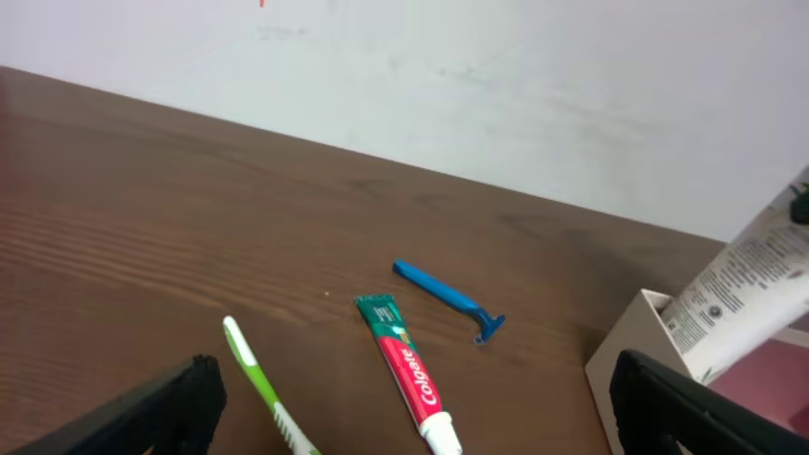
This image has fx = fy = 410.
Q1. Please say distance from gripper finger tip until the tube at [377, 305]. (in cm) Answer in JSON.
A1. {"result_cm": 24.2}

